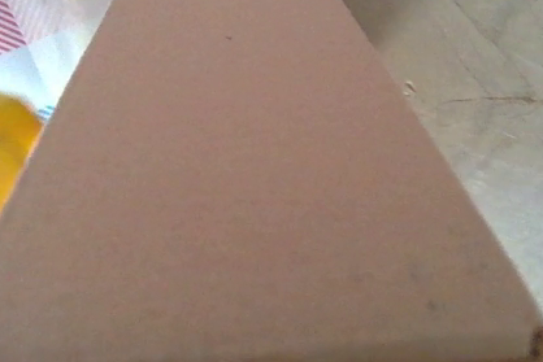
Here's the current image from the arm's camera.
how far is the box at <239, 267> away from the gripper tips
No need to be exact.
5cm
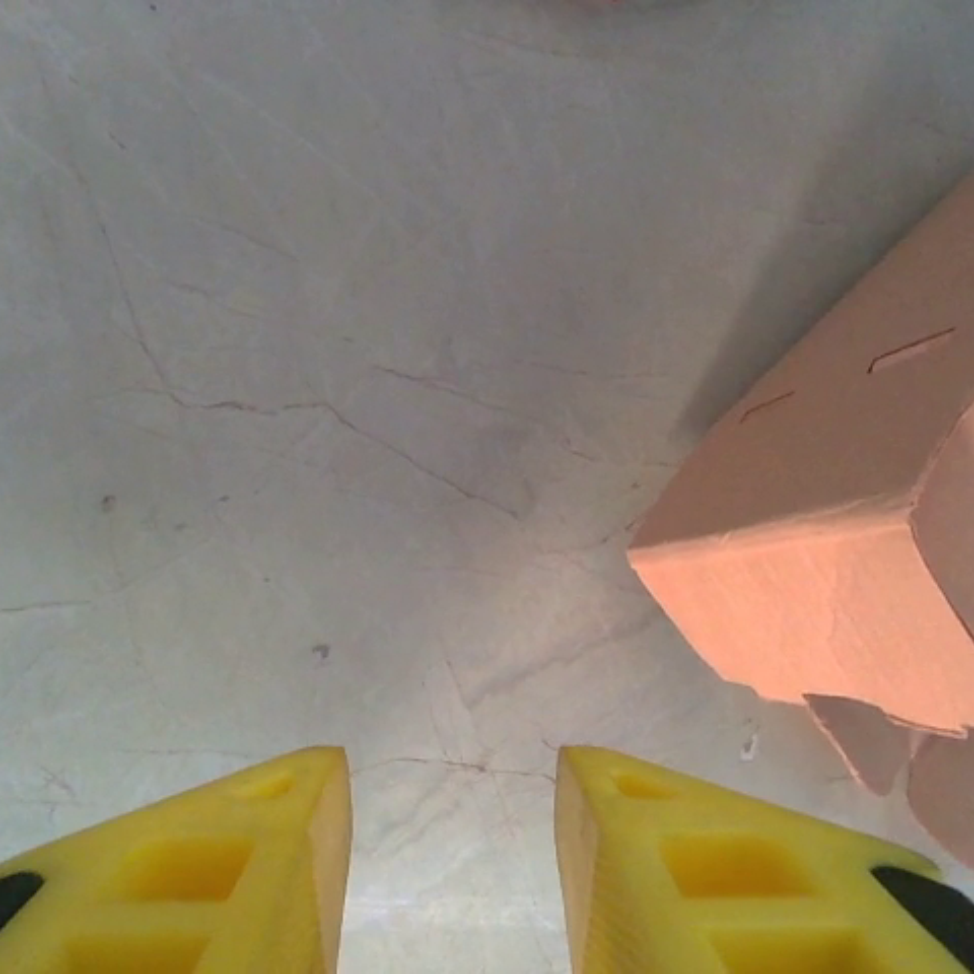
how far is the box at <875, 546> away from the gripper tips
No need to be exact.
8cm
